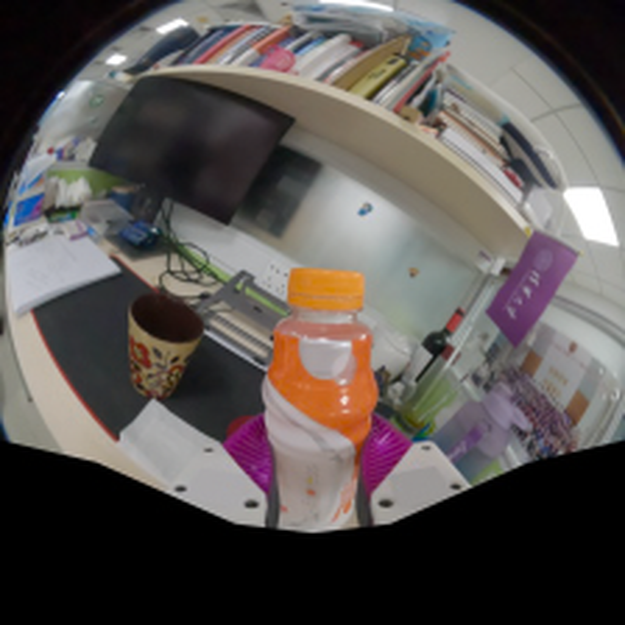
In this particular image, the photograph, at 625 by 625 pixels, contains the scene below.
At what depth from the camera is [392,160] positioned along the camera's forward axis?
0.43 metres

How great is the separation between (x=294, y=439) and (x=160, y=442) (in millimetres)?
201

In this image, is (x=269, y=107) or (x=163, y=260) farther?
(x=163, y=260)

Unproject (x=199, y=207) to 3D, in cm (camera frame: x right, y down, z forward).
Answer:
(-27.9, -25.1, 50.8)

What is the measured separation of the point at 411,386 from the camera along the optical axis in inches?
19.35

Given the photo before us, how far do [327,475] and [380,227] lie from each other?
580 mm

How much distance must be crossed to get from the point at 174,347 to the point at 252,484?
6.61 inches

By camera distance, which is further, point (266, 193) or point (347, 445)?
point (266, 193)

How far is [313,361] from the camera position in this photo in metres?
0.09

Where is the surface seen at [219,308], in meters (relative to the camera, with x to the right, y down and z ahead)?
(-0.204, -0.006, 0.497)

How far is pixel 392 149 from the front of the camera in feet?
1.23

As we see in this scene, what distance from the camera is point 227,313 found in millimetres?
501

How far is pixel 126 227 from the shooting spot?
0.47 m

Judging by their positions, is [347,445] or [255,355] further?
[255,355]

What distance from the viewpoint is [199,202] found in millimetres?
502

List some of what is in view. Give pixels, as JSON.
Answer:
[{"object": "brown patterned mug", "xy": [163, 341]}, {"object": "white desk", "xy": [34, 339]}]

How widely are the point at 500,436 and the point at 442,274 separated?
46.3 cm

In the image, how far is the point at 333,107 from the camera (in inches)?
12.47
